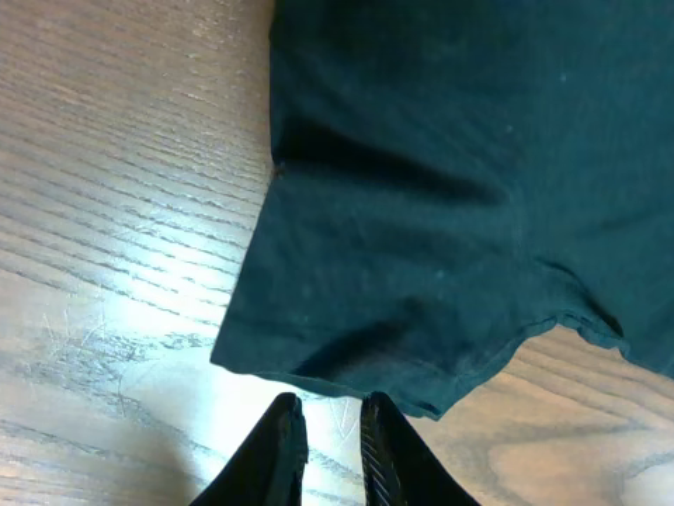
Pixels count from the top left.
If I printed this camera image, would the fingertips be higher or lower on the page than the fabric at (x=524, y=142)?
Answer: lower
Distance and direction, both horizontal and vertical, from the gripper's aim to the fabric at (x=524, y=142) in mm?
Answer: right by 86 millimeters / up by 27 millimeters
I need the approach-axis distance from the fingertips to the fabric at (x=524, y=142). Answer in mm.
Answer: 134 millimeters
